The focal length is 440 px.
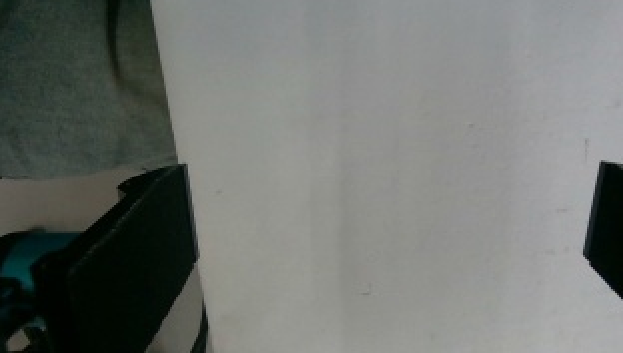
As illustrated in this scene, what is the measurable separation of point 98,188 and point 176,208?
0.868 meters

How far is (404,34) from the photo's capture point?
9.05 inches

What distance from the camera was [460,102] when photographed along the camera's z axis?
0.781ft

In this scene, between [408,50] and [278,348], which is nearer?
[408,50]

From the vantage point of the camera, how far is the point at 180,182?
9.6 cm

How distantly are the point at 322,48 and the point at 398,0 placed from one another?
0.158 ft

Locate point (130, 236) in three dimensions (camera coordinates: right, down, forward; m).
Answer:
(-0.031, 0.010, 0.077)

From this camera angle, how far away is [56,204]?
88.4cm

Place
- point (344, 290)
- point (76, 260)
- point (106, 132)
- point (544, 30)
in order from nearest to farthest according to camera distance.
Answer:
point (76, 260) < point (544, 30) < point (344, 290) < point (106, 132)

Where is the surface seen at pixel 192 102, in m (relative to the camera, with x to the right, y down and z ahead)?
(-0.065, -0.041, 0.241)

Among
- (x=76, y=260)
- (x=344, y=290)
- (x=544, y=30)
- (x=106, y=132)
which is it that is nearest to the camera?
(x=76, y=260)

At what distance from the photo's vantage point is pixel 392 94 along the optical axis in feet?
0.780

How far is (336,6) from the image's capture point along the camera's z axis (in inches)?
8.95

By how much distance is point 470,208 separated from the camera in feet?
0.832

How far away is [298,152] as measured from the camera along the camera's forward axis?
0.247 metres

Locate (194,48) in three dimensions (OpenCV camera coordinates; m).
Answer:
(-0.062, -0.069, 0.234)

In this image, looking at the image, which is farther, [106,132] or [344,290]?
[106,132]

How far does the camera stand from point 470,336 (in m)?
0.275

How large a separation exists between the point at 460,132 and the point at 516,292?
110 millimetres

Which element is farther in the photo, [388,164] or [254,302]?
[254,302]

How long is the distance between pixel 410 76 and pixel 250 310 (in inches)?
6.64

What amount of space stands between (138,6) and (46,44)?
6.9 centimetres

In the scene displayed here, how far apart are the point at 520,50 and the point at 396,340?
0.623 ft
